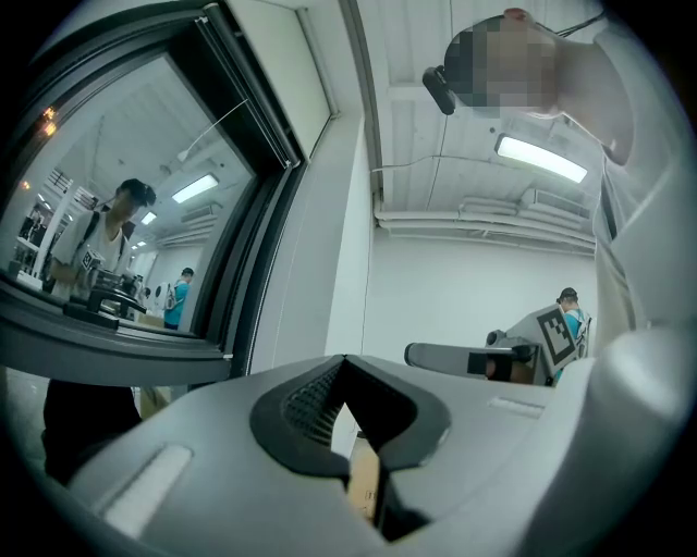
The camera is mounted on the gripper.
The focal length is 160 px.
From the lens, the spot at pixel (x=341, y=297) is about 0.52 m away.
From the spot at pixel (x=482, y=203) to the spot at pixel (x=377, y=280) it is 1.68 m.
The depth of the spot at pixel (x=482, y=203) exceeds that of the spot at pixel (x=302, y=319) by 1.14 m.
The distance between the lens and the spot at pixel (x=475, y=224) is 1.64 m.
The range from the camera to the spot at pixel (x=427, y=245) is 2.10 m.
